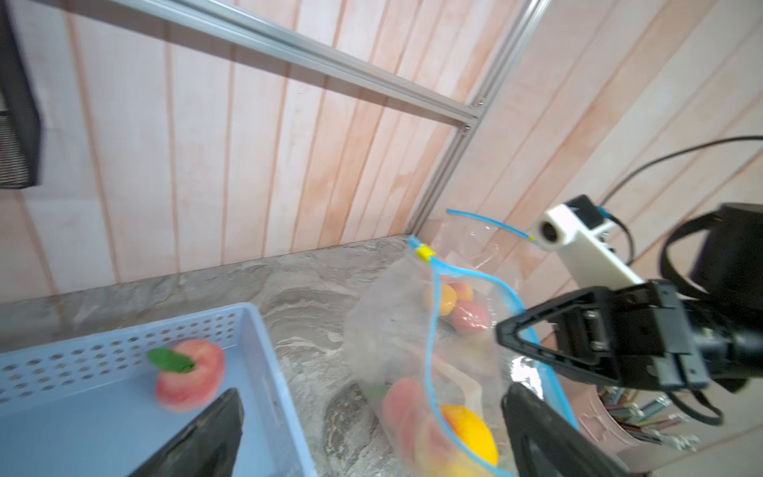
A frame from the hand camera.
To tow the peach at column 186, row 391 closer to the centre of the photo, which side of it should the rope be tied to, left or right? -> right
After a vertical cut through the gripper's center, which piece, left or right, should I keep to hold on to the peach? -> left
